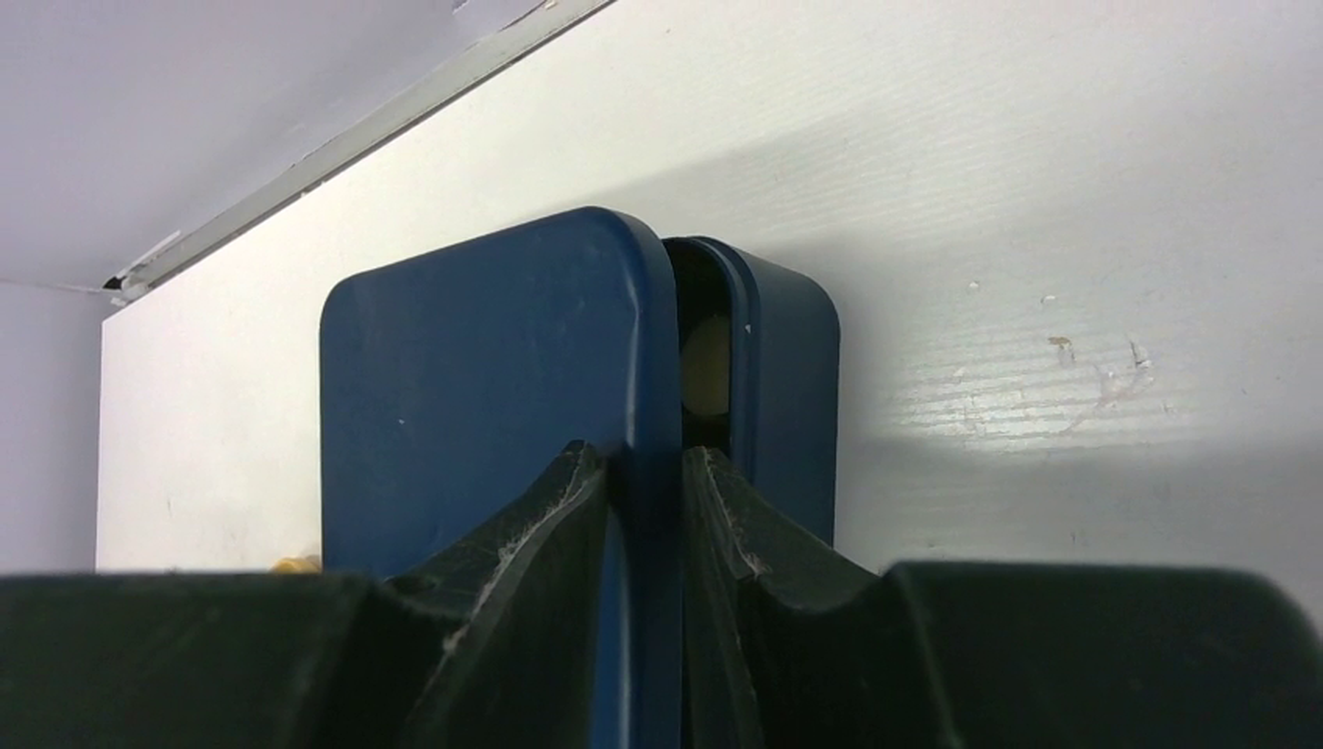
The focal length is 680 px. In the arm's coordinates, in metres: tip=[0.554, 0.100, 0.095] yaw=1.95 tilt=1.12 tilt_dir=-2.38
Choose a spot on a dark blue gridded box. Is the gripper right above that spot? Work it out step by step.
Dark blue gridded box: at (503, 347)
Going straight down, the gripper lands at: (642, 456)
Gap right in the image ≈ -0.045 m
Gap up in the image ≈ 0.028 m
Image right, in the arm's axes = (cos(yaw), sin(yaw)) = (cos(1.95), sin(1.95)) = (-0.370, 0.929)
Image up, in the arm's axes = (-sin(yaw), cos(yaw)) = (-0.929, -0.370)
Move = gap right · image right + gap up · image up = -0.045 · (-0.370, 0.929) + 0.028 · (-0.929, -0.370) = (-0.009, -0.052) m
Goal = tip + move = (0.554, 0.100) + (-0.009, -0.052) = (0.545, 0.048) m
Distance to move = √((-0.009)² + (-0.052)²) = 0.053 m
Lined up (within 0.02 m)? 0.053 ≥ 0.02, so no
